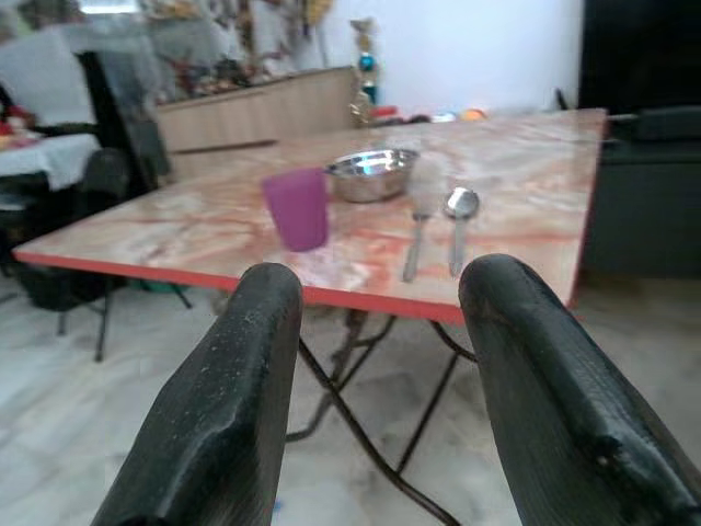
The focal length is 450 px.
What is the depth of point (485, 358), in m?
0.096
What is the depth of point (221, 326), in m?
0.075
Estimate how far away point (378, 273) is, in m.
0.416
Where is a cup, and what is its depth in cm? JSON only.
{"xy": [296, 194], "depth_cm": 46.0}
